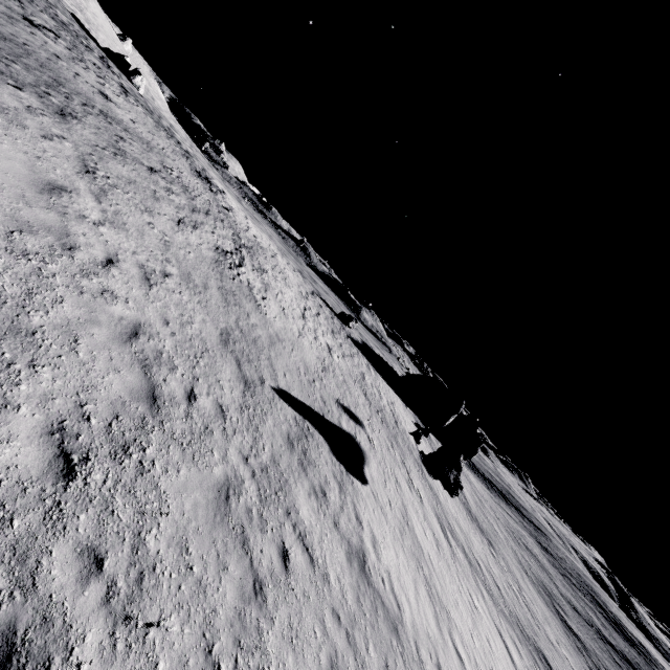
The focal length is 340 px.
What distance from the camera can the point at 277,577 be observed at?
6805mm

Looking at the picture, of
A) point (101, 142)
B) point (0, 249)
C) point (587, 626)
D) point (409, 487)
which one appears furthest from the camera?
point (587, 626)

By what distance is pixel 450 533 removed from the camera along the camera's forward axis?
23828mm

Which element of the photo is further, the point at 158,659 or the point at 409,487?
the point at 409,487

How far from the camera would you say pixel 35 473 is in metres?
4.33

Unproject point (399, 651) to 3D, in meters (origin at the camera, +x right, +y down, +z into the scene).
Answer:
(1.75, 8.61, 9.11)

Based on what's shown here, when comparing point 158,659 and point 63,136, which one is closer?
point 158,659

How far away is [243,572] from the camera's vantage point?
242 inches

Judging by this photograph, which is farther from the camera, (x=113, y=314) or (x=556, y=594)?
(x=556, y=594)

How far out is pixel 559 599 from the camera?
45781mm

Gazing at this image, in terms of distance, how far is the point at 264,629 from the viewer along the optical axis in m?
5.79

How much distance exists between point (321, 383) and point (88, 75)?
1835 centimetres

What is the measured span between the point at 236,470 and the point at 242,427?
4.92 ft

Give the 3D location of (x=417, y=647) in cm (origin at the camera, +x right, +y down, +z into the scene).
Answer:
(247, 941, 1009)

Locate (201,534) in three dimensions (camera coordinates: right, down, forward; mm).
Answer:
(-2344, 3502, 5883)

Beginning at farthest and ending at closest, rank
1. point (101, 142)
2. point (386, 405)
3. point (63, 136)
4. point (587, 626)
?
point (587, 626)
point (386, 405)
point (101, 142)
point (63, 136)

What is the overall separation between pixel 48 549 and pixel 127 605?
1224 mm

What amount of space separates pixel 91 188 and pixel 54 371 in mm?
6795

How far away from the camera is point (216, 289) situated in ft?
43.4

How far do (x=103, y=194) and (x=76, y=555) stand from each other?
32.1ft

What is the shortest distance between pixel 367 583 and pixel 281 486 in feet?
13.5

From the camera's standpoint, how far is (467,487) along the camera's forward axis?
48000mm

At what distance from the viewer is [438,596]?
14.2m
